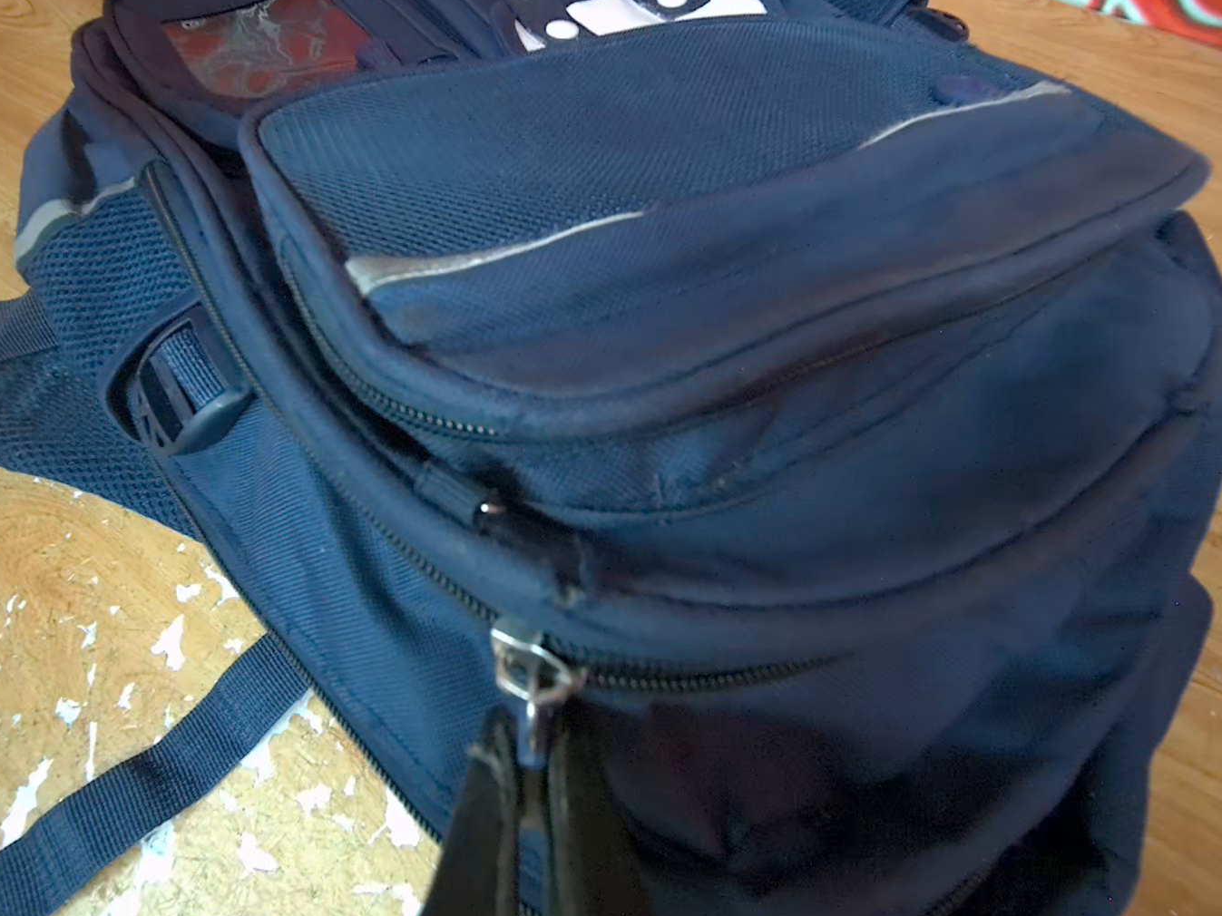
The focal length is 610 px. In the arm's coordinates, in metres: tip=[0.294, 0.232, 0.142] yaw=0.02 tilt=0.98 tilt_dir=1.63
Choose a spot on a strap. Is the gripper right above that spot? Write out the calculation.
Strap: at (24, 881)
Where the gripper would land: (552, 742)
Gap right in the image ≈ -0.166 m
Gap up in the image ≈ -0.036 m
Image right, in the arm's axes = (cos(yaw), sin(yaw)) = (cos(0.02), sin(0.02)) = (1.000, 0.020)
Image up, in the arm's axes = (-sin(yaw), cos(yaw)) = (-0.020, 1.000)
Move = gap right × image right + gap up × image up = -0.166 × (1.000, 0.020) + (-0.036) × (-0.020, 1.000) = (-0.165, -0.039) m
Target = tip + move = (0.294, 0.232) + (-0.165, -0.039) = (0.129, 0.193) m
Distance to move = √((-0.165)² + (-0.039)²) = 0.170 m
Lined up (within 0.02 m)? 0.170 ≥ 0.02, so no
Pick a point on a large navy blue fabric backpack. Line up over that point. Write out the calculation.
Large navy blue fabric backpack: at (630, 114)
Where the gripper would land: (552, 742)
Gap right in the image ≈ 0.028 m
Gap up in the image ≈ 0.136 m
Image right, in the arm's axes = (cos(yaw), sin(yaw)) = (cos(0.02), sin(0.02)) = (1.000, 0.020)
Image up, in the arm's axes = (-sin(yaw), cos(yaw)) = (-0.020, 1.000)
Move = gap right × image right + gap up × image up = 0.028 × (1.000, 0.020) + 0.136 × (-0.020, 1.000) = (0.025, 0.137) m
Target = tip + move = (0.294, 0.232) + (0.025, 0.137) = (0.319, 0.369) m
Distance to move = √(0.025² + 0.137²) = 0.139 m
Lined up before moving (within 0.02 m)? 0.139 ≥ 0.02, so no
